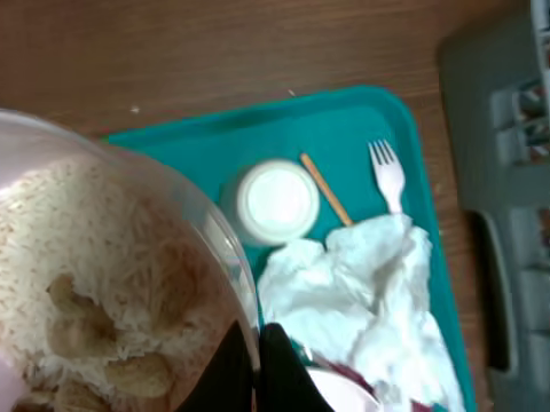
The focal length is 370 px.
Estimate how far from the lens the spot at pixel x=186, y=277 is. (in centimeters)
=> 11.8
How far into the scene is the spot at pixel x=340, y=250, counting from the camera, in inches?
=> 12.9
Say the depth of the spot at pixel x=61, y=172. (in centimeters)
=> 11.5
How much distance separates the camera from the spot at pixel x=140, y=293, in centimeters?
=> 11.8
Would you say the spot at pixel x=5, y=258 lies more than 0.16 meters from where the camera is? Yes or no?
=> no
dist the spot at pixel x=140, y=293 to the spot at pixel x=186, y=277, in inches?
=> 0.6
